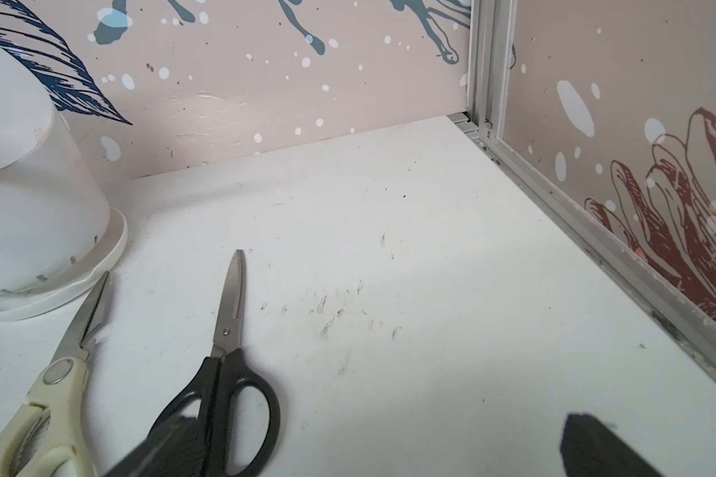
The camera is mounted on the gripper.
1. What is the distance that the fingertips are from the dark blue scissors at pixel (223, 376)?
0.151m.
